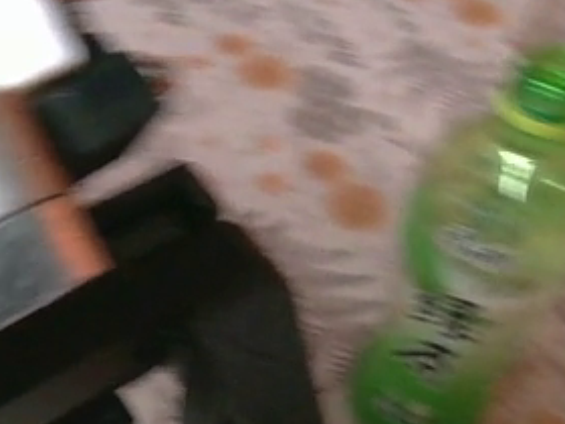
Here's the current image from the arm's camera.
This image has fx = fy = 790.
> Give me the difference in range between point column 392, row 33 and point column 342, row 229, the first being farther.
14.8 centimetres
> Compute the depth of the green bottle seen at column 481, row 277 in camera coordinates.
28.4 centimetres
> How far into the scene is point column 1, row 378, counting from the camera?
12.3 centimetres
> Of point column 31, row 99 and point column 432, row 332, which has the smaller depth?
point column 31, row 99
